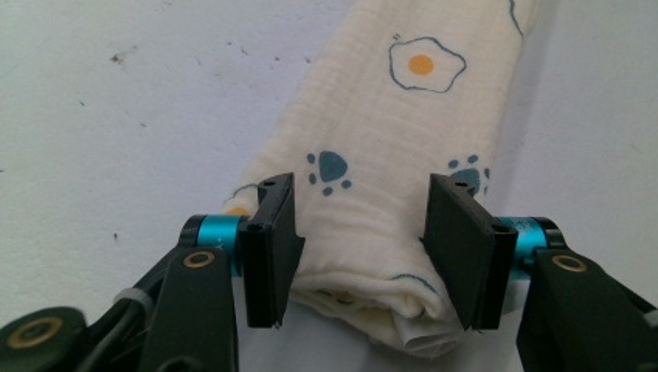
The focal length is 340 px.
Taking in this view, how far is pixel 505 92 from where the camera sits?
129 mm

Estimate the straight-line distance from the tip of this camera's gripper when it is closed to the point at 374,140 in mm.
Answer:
24

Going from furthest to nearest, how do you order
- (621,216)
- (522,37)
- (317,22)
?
1. (317,22)
2. (522,37)
3. (621,216)

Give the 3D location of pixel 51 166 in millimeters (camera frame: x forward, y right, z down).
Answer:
(131, -108, -8)

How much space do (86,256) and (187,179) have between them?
4.2cm

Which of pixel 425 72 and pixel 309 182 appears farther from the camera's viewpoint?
pixel 425 72

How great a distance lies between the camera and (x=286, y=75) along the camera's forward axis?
0.149 m

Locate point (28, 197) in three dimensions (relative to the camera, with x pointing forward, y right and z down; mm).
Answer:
(125, -112, 4)

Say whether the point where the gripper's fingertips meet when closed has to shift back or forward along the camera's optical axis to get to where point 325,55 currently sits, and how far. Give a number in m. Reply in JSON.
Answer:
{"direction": "forward", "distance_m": 0.025}

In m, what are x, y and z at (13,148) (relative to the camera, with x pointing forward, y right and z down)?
(0.135, -0.127, -0.015)

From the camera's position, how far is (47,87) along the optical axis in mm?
149

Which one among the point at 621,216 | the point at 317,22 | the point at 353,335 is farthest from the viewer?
the point at 317,22

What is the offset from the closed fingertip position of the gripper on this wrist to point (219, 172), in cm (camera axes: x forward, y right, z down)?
(1.4, -5.1, -1.2)

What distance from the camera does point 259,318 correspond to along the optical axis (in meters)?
0.074

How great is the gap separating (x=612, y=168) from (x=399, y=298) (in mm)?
104

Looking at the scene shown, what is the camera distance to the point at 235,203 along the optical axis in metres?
0.100

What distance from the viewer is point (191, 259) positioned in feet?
0.225

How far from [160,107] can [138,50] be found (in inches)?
1.55

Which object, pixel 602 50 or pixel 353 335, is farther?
pixel 602 50

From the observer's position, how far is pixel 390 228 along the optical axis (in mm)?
97

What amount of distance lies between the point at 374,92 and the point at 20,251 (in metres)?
0.138

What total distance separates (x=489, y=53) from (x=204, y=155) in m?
0.124

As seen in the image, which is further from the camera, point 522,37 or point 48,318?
point 522,37

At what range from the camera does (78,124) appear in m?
0.139

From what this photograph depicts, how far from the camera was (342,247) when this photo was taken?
9.3cm

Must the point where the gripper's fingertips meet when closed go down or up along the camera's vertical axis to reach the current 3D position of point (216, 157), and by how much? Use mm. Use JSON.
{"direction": "up", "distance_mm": 19}
